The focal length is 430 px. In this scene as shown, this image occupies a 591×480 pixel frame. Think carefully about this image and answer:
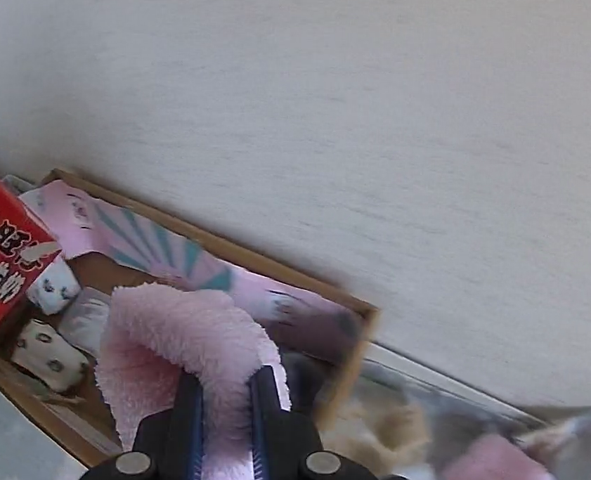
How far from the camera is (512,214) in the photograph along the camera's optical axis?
0.588 ft

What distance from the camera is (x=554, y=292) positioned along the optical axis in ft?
0.609

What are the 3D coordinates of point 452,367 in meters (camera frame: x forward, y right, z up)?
(0.276, 0.112, -0.085)

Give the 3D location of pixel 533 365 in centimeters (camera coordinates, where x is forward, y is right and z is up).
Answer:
(22.4, 14.8, -7.1)

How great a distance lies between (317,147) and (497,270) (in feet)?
0.364

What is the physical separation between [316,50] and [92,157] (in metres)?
0.212

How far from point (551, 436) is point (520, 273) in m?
0.137

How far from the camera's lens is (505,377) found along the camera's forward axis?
0.246m

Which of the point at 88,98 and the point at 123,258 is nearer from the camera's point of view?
the point at 88,98

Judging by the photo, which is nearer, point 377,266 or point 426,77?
point 426,77

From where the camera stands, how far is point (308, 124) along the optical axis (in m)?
0.201

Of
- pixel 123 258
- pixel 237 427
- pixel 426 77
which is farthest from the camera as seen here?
pixel 123 258

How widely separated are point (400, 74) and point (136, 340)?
141 millimetres

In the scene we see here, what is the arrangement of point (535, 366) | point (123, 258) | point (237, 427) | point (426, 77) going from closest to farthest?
1. point (237, 427)
2. point (426, 77)
3. point (535, 366)
4. point (123, 258)

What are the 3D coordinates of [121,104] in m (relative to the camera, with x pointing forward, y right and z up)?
(0.246, -0.107, 0.088)

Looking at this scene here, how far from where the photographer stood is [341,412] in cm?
30.1

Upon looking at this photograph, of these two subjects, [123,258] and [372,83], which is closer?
[372,83]

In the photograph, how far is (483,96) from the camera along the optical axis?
15.2 centimetres

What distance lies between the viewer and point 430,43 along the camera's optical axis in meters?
0.146

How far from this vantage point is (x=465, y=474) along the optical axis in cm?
24.8

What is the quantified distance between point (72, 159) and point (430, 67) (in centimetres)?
28.5

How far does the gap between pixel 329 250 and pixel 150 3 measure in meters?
0.172

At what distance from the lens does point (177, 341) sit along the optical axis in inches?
4.73
